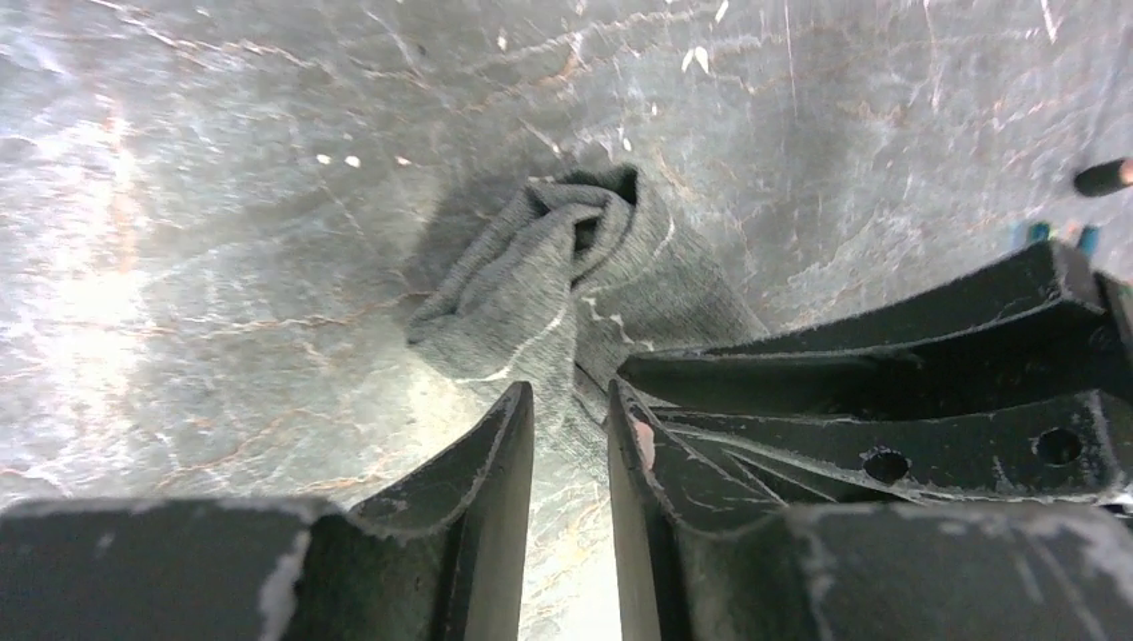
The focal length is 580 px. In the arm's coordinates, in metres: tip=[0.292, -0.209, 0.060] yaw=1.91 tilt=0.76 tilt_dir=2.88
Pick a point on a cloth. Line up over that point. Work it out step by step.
Cloth: at (588, 283)
Going straight down, the gripper lands at: (536, 371)
Gap right in the picture ≈ 0.022 m
Gap up in the picture ≈ 0.021 m
Picture right, in the arm's axes = (cos(yaw), sin(yaw)) = (cos(1.91), sin(1.91)) = (-0.333, 0.943)
Picture up, in the arm's axes = (-sin(yaw), cos(yaw)) = (-0.943, -0.333)
Move = gap right × picture right + gap up × picture up = 0.022 × (-0.333, 0.943) + 0.021 × (-0.943, -0.333) = (-0.027, 0.014) m
New position = tip + move = (0.292, -0.209) + (-0.027, 0.014) = (0.265, -0.195) m
Distance to move = √((-0.027)² + 0.014²) = 0.030 m
Lined up already (within 0.02 m)? 0.030 ≥ 0.02, so no
